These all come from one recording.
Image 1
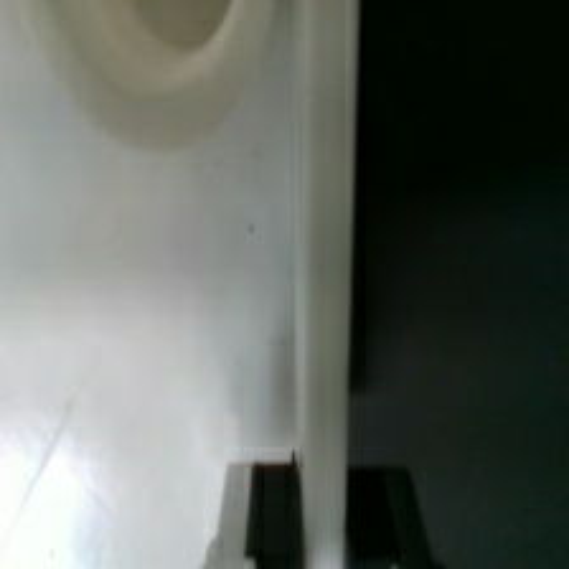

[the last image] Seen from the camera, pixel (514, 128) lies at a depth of 0.112 meters.
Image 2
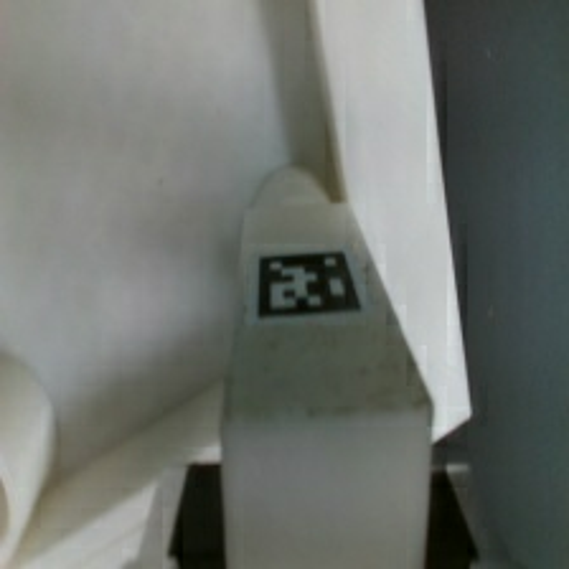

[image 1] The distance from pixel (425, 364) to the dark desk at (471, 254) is 0.023 meters.
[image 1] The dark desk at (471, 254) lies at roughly 0.118 meters from the camera.
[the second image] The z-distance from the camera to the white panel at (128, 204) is 0.137 meters.
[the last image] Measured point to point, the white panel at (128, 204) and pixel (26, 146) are 0.033 meters apart.
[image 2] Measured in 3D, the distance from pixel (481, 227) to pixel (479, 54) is 0.035 meters.
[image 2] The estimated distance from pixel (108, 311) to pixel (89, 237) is 0.016 meters.
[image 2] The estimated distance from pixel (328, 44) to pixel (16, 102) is 0.101 meters.
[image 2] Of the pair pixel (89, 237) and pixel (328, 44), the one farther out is pixel (89, 237).
